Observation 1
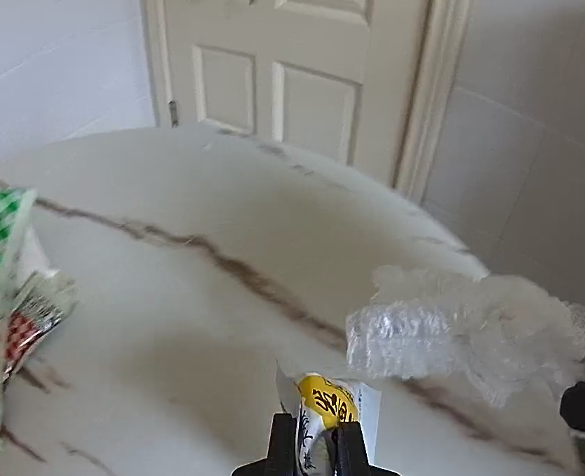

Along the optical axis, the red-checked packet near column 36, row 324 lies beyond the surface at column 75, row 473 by 45 mm.
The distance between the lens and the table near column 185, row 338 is 189 mm.
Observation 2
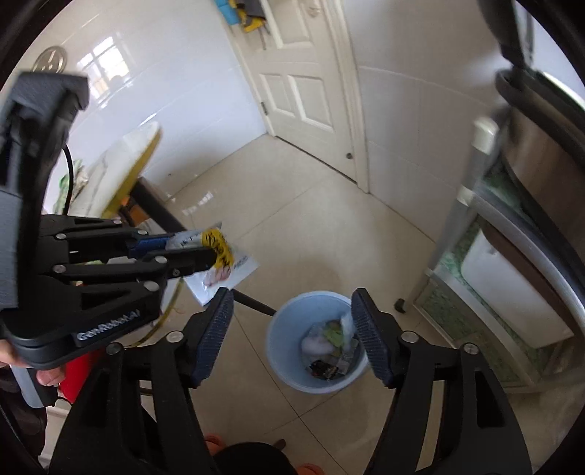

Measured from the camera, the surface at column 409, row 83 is 440 mm away.
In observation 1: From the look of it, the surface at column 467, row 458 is 144 mm from the camera.
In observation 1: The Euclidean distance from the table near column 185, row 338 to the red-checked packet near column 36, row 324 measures 76 mm.
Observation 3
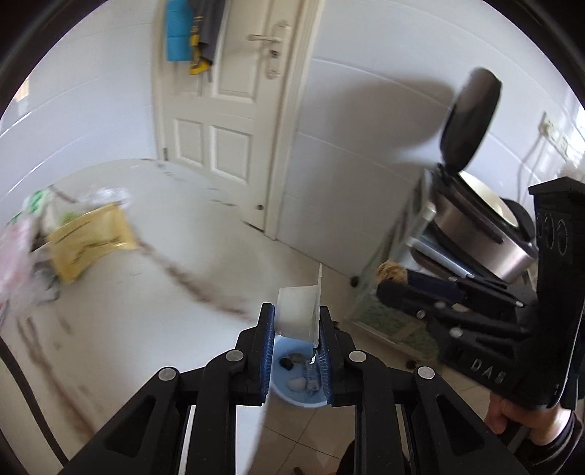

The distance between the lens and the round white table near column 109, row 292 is 156 mm.
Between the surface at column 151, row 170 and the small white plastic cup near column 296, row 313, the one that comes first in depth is the small white plastic cup near column 296, row 313.
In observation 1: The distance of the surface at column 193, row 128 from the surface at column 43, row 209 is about 130 mm.
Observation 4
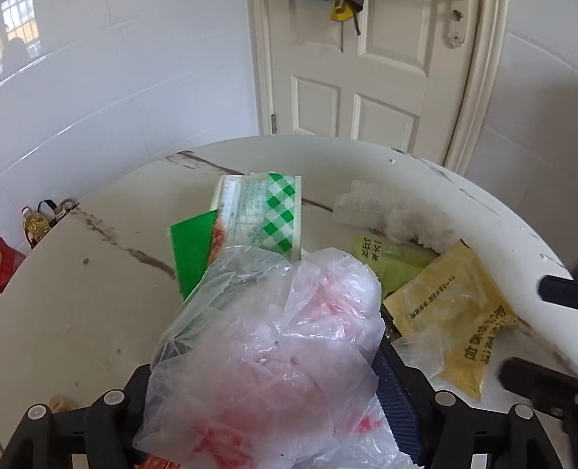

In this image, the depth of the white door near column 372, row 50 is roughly 886 mm.
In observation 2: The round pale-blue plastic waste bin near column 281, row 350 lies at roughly 541 mm from the camera.
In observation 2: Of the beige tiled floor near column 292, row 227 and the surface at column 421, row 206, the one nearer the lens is the surface at column 421, row 206.
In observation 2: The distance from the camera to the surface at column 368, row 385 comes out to 571 mm.
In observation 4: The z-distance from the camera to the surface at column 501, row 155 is 680 mm.
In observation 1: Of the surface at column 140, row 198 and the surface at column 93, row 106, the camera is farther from the surface at column 93, row 106.
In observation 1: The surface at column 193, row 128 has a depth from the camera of 335 mm.
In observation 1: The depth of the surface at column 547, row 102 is 684 mm.
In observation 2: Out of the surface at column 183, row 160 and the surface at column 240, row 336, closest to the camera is the surface at column 240, row 336.
